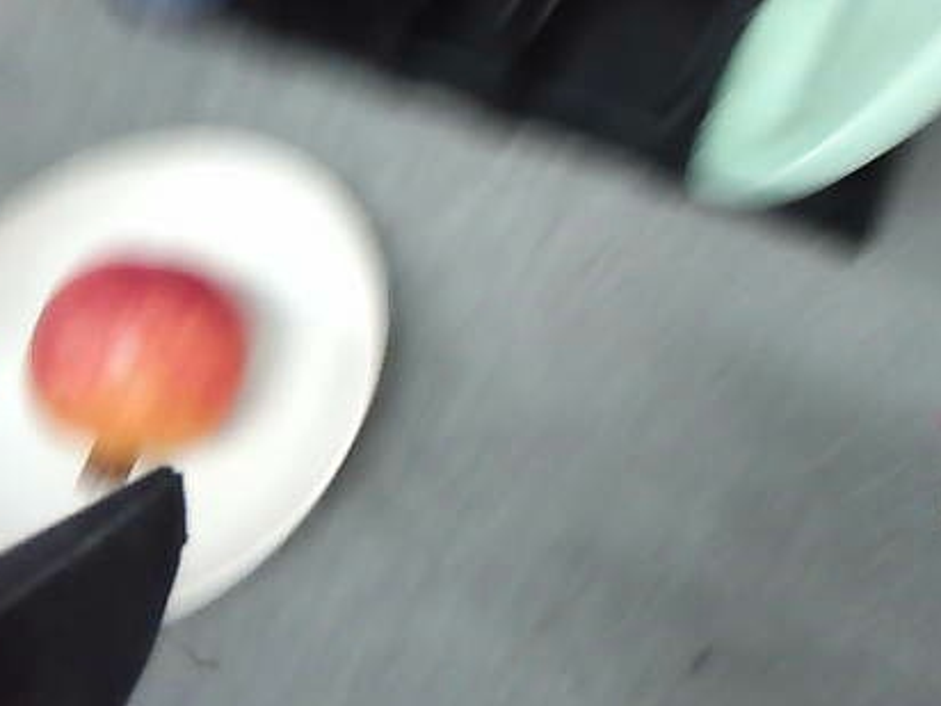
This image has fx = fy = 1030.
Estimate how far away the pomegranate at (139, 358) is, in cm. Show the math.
Real size ~ 7.4 cm
Edge pixels: (99, 264), (179, 448)
Apparent size = sqrt((179 - 99)**2 + (448 - 264)**2) = 201 px
Distance = focal length * real size / apparent size = 1030 * 7.4 / 201 = 37.9 cm
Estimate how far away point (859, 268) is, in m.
0.431
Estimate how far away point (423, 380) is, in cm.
42.3
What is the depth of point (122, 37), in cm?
52.6
